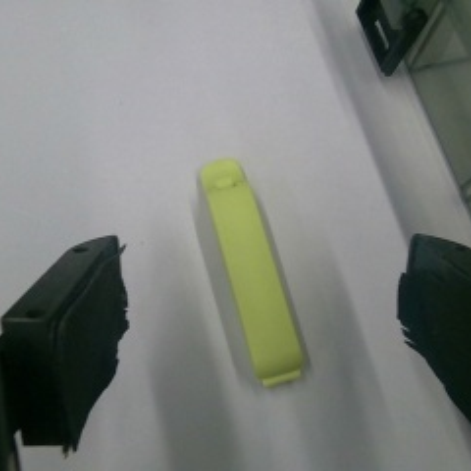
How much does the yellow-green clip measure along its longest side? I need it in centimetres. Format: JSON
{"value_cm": 7}
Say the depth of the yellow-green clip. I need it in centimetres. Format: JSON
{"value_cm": 12}
